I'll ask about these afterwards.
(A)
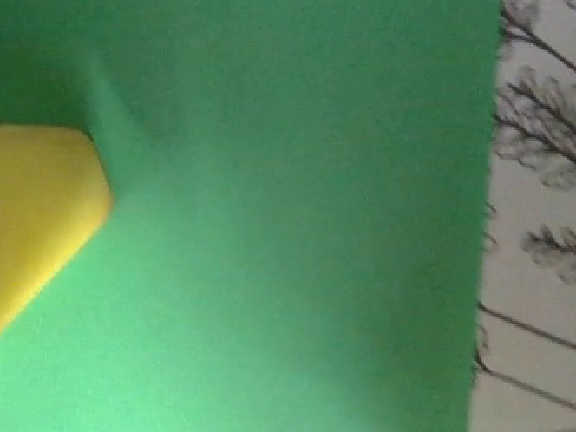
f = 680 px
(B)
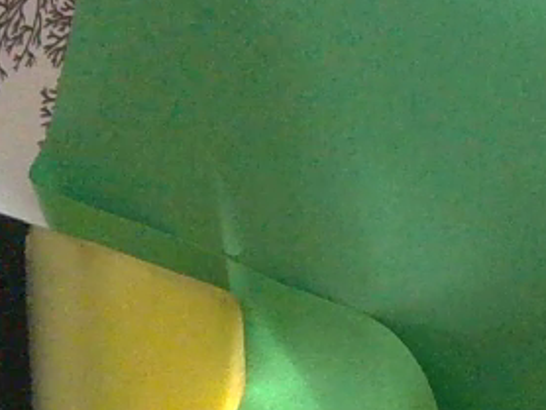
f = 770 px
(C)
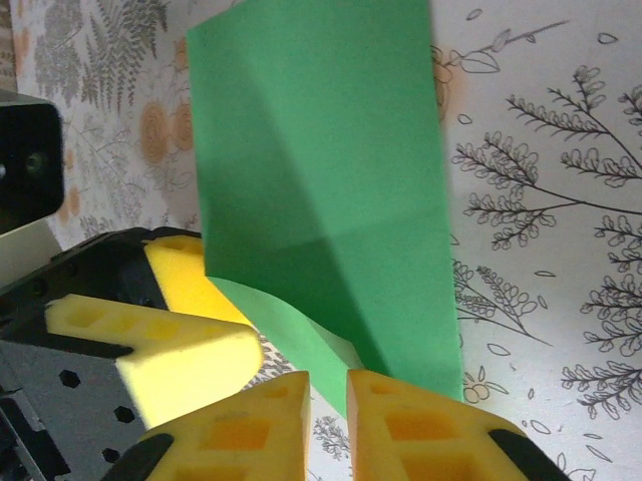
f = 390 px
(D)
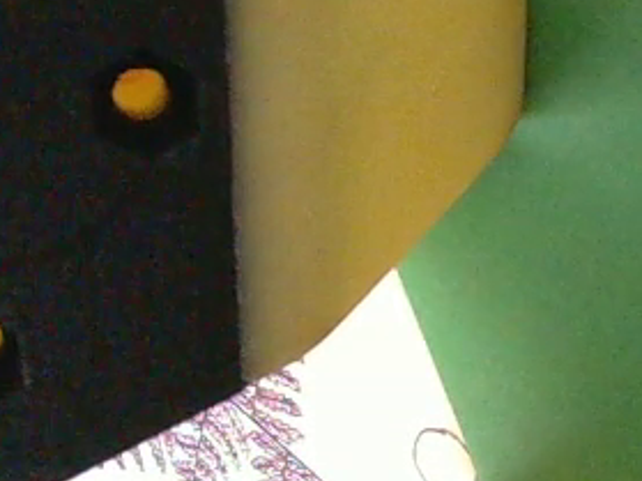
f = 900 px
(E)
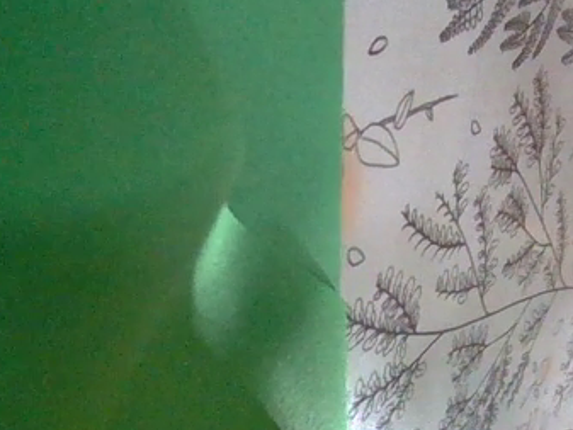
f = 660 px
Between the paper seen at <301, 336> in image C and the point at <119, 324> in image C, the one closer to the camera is the point at <119, 324> in image C.
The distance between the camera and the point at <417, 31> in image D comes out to 0.062 m.
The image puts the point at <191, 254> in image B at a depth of 0.109 m.
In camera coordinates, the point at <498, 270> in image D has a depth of 0.088 m.
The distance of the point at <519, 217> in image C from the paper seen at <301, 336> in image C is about 0.085 m.
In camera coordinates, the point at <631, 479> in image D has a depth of 0.080 m.
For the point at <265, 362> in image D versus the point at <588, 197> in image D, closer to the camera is the point at <265, 362> in image D.
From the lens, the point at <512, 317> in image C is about 0.115 m away.
